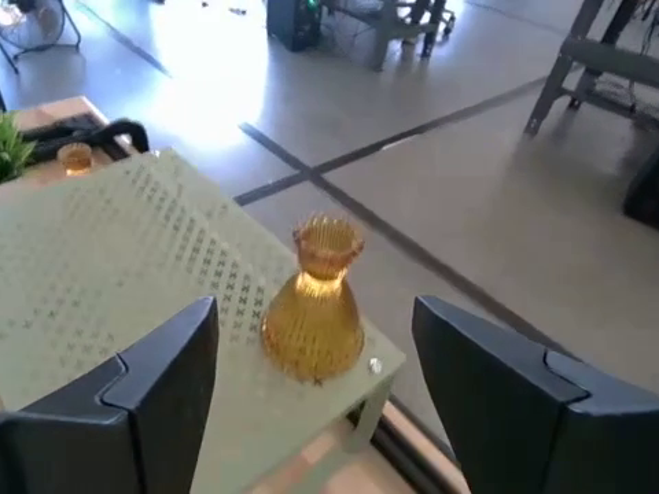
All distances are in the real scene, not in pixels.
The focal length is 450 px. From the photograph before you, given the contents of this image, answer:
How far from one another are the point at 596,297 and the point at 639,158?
4.240 feet

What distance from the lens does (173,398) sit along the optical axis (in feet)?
0.232

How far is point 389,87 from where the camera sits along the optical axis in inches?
120.62

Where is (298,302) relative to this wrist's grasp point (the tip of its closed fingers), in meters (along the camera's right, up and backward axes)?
(-0.018, -0.015, -0.156)

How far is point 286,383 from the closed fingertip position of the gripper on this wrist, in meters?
0.181

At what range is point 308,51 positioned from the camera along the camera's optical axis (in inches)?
134.48

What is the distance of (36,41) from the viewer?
2.870 metres

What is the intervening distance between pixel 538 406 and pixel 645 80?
274.7cm

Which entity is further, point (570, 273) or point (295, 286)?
point (570, 273)

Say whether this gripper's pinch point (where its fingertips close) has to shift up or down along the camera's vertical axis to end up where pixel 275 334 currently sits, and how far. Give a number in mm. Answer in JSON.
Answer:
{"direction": "down", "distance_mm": 37}

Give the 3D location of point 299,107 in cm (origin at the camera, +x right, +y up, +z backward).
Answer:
(-18.4, 84.2, -270.0)

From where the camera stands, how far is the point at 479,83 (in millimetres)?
3266

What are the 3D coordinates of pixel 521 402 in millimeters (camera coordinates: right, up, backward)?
(29, -24, -71)

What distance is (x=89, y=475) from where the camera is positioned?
0.045 metres

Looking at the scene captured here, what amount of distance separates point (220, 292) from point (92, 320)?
0.088 metres

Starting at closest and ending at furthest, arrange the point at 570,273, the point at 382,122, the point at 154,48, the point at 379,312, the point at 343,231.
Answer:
1. the point at 343,231
2. the point at 379,312
3. the point at 570,273
4. the point at 382,122
5. the point at 154,48

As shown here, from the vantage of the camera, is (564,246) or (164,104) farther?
(164,104)

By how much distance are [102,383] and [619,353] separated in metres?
1.927

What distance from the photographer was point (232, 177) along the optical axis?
2.082m

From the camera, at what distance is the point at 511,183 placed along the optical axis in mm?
2363

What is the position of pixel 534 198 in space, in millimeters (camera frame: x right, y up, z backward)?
(992, 238, -2285)

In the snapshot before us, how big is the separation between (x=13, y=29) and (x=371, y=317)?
121.95 inches

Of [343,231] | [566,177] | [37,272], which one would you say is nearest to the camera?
[343,231]

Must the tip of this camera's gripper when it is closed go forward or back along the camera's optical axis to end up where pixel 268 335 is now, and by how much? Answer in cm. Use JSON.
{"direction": "forward", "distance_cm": 17.6}

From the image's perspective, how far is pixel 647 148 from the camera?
9.077 feet

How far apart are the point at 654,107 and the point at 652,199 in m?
0.653

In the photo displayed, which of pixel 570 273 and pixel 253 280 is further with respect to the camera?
pixel 570 273
